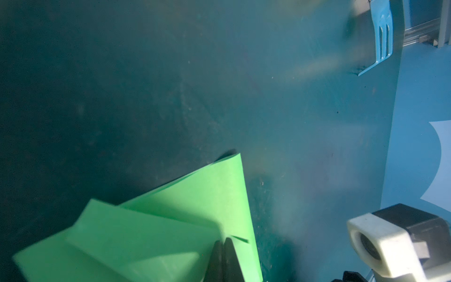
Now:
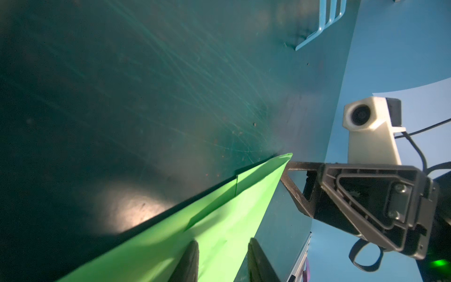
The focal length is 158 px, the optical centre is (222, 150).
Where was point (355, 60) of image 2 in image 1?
[405, 91]
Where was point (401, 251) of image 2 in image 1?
out of view
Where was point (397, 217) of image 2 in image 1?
out of view
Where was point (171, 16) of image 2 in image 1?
[318, 45]
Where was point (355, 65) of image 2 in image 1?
[405, 95]
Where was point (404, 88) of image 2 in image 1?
out of view
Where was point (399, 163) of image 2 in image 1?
out of view
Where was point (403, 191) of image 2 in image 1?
out of view
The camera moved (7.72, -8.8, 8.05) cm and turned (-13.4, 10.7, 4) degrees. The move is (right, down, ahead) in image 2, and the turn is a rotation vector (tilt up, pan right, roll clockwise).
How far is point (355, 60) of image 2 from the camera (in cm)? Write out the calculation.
In image 1: (405, 91)
Lens distortion: small, but non-square pixels can throw off triangulation
Estimated depth: about 43.2 cm
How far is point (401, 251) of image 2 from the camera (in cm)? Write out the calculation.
In image 1: out of view, so can't triangulate
Estimated depth: about 12.0 cm
